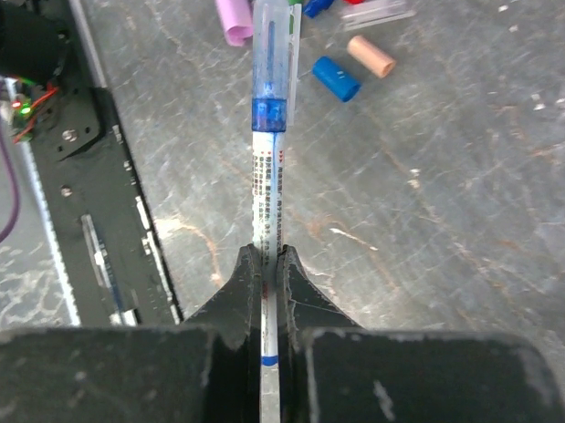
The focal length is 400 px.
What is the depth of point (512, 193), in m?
0.225
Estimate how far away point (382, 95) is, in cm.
25.5
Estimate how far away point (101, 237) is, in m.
0.363
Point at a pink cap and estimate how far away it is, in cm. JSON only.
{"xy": [236, 12], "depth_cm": 27.8}
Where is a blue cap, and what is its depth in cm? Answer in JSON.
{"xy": [333, 77], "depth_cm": 25.4}
